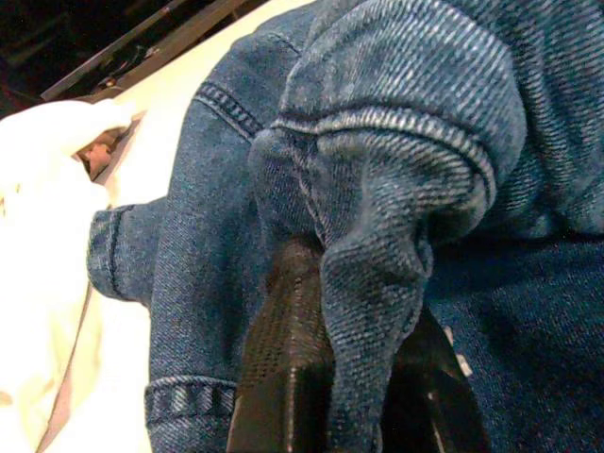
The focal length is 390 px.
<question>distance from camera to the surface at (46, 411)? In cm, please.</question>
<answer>20 cm.</answer>
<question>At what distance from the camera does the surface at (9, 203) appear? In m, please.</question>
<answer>0.30 m, roughly.</answer>
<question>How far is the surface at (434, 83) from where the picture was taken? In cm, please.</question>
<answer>I'd say 5 cm.</answer>
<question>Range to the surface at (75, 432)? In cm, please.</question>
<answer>It's 20 cm away.</answer>
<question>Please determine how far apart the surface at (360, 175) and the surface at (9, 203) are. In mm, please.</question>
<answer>Roughly 337 mm in a straight line.</answer>
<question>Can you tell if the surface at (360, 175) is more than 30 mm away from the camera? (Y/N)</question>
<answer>Y.</answer>
